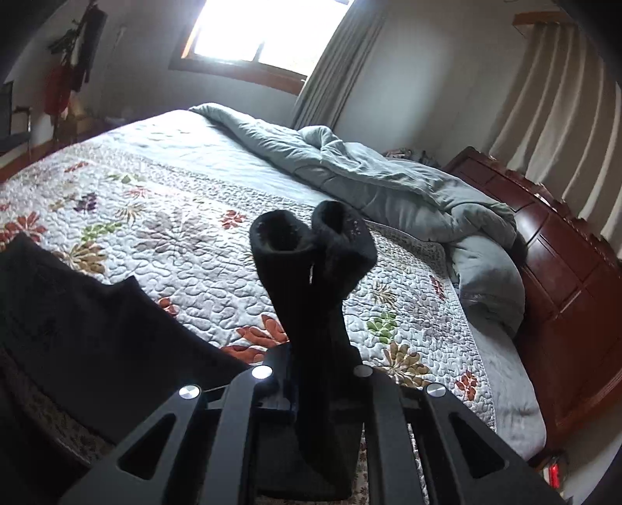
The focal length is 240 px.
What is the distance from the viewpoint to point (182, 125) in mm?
1018

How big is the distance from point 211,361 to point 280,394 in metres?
0.237

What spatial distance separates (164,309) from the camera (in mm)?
300

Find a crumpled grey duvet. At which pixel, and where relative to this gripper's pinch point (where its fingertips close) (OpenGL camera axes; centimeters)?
[389,183], offset (27.8, 32.9, -66.0)

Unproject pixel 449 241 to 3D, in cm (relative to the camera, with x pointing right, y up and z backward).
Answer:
(49.3, 8.4, -74.5)

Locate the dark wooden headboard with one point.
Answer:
[564, 280]

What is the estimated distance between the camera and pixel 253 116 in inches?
69.61

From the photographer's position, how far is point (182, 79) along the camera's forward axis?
1.462 m

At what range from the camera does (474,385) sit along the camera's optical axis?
0.384m

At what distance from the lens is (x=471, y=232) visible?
29.20 inches

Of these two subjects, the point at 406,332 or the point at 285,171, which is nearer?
the point at 406,332

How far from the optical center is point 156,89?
146.8 centimetres

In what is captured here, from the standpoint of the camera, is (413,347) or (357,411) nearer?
(357,411)

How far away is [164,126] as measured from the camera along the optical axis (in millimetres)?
934

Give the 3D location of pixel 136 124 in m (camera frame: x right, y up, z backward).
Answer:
(-0.926, 0.746, -0.844)

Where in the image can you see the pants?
(97, 343)

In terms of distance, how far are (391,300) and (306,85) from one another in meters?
1.806

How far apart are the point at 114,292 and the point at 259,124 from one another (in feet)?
4.066

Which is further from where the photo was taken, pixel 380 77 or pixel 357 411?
pixel 380 77

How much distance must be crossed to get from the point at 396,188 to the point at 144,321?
82.5 cm
